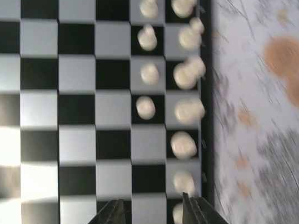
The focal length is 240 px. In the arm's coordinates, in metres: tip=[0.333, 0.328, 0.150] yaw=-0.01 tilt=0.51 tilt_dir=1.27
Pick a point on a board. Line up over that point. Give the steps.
Board: pixel (75, 110)
Going straight down, the gripper lands at: (139, 170)
Error right in the image ≈ -0.057 m
Error up in the image ≈ 0.053 m
Image right, in the arm's axes = (cos(yaw), sin(yaw)) = (cos(-0.01), sin(-0.01)) = (1.000, -0.010)
Image up, in the arm's axes = (-sin(yaw), cos(yaw)) = (0.010, 1.000)
Move = error right × image right + error up × image up = -0.057 × (1.000, -0.010) + 0.053 × (0.010, 1.000) = (-0.056, 0.054) m
New position = tip + move = (0.333, 0.328) + (-0.056, 0.054) = (0.277, 0.382) m
Distance to move = √((-0.056)² + 0.054²) = 0.078 m
Lined up before the move (within 0.02 m)? 0.078 ≥ 0.02, so no
